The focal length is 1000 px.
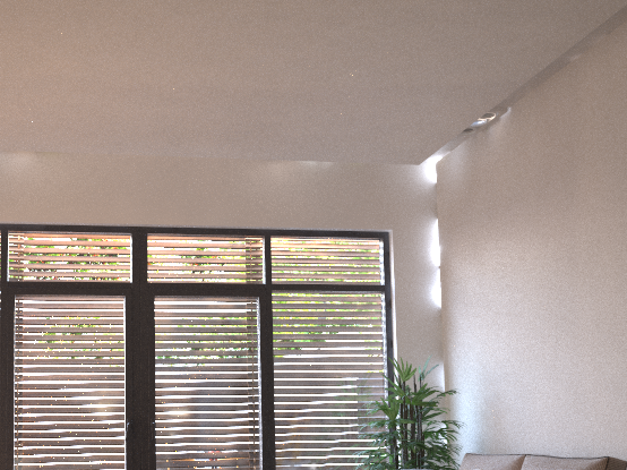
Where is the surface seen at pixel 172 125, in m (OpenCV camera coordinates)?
(-1.07, -0.83, 7.64)

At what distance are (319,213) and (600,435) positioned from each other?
3506 millimetres

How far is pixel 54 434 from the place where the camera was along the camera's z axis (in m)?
8.27

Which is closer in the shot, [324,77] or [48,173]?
[324,77]

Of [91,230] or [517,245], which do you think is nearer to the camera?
[517,245]

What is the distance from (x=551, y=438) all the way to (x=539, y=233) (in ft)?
4.83

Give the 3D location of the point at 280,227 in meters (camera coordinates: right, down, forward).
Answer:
(-0.30, -0.07, 8.93)

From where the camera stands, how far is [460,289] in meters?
8.75

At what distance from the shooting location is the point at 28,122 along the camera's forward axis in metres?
7.47

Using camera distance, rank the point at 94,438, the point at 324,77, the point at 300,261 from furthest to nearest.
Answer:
the point at 300,261, the point at 94,438, the point at 324,77

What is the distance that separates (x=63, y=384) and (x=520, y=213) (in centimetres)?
400

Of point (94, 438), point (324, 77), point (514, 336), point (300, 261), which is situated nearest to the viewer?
point (324, 77)

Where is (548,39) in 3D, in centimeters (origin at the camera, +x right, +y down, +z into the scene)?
(141, -117, 626)

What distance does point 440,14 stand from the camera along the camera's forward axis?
5.84m

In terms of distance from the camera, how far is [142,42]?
607 centimetres

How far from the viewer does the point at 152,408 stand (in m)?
8.44

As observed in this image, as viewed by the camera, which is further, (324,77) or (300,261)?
(300,261)

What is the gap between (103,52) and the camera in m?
6.20

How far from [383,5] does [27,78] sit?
243 centimetres

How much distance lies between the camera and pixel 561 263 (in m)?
7.01

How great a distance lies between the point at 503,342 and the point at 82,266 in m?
3.61

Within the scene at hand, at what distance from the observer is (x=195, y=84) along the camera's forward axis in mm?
6799

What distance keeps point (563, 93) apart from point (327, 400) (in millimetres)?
3427
